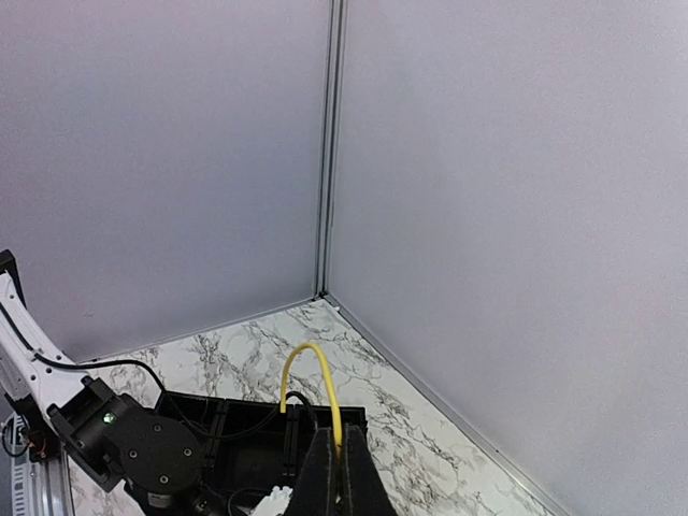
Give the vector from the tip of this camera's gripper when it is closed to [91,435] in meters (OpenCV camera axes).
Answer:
(-0.202, 0.098, 0.142)

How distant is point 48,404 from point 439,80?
0.696 metres

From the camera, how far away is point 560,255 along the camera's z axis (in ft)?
1.498

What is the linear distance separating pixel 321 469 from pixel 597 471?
62.1cm

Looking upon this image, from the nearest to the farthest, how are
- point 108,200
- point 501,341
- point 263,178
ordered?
point 501,341
point 108,200
point 263,178

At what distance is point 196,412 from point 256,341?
0.882 ft

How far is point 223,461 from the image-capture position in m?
0.519

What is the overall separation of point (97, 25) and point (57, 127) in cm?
21.1

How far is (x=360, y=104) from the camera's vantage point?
77.4 centimetres

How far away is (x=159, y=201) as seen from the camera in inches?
28.94

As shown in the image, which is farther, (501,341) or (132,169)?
(132,169)

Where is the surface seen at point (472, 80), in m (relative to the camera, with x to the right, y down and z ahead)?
(0.219, -0.279, 0.520)

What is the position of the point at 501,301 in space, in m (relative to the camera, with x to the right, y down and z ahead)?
(0.272, 0.076, 0.563)

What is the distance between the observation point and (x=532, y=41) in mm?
410

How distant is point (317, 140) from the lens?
0.886m

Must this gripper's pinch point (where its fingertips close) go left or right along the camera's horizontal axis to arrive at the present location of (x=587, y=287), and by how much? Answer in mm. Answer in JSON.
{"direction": "right", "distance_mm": 344}

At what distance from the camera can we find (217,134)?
0.746 m

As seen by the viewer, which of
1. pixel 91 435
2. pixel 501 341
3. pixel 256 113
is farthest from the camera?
pixel 256 113

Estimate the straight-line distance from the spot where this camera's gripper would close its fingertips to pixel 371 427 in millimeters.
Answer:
624

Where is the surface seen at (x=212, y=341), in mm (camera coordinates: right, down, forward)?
(-291, 204, 831)

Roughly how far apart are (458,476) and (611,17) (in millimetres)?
735

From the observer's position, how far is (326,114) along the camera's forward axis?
0.861 m

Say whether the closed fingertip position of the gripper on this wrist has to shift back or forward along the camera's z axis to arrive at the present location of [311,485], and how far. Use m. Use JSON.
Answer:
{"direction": "back", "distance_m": 0.028}

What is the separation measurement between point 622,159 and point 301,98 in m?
0.682

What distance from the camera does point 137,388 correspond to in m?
0.670
